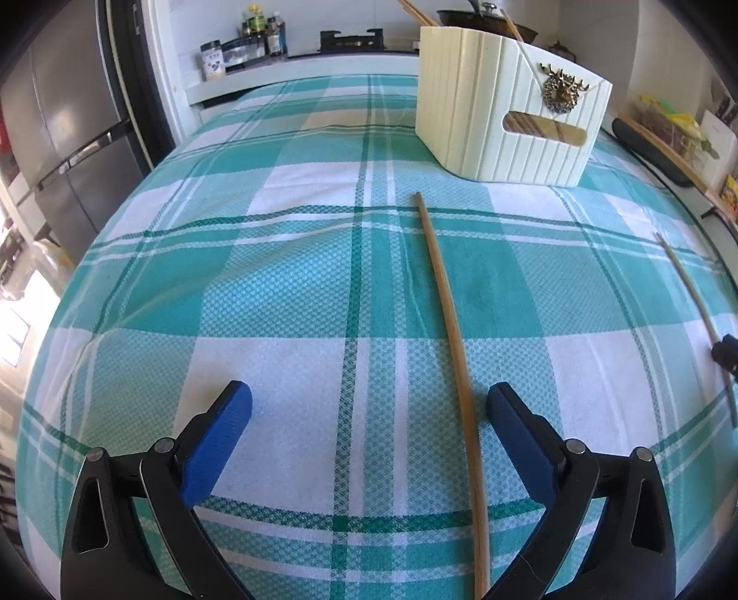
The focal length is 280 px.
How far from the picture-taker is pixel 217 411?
85 mm

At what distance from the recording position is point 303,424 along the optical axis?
10.5 cm

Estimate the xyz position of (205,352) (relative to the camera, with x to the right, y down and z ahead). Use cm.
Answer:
(-7.9, 2.3, 12.3)

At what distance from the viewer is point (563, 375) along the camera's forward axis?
4.41 inches

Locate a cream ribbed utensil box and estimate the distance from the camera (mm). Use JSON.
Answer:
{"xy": [512, 110], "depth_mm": 151}

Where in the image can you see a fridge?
(60, 120)

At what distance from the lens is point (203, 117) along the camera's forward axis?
0.53 meters

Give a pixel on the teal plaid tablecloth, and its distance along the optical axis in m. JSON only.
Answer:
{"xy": [286, 300], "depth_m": 0.139}

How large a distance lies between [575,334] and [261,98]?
1.982ft

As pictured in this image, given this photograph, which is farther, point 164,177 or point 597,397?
point 164,177

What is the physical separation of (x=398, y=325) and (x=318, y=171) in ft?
0.51

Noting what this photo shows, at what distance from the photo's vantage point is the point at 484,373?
116 mm

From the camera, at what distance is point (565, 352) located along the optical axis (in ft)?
0.39

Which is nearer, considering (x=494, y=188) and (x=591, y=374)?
(x=591, y=374)

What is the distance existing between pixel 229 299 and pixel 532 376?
0.16 metres

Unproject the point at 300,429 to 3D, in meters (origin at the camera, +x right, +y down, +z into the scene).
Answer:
(-0.026, 0.049, 0.104)

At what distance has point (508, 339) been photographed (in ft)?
0.41

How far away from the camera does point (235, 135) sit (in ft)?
0.96

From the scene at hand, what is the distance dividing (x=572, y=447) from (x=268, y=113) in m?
0.48

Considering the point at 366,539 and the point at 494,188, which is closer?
the point at 366,539
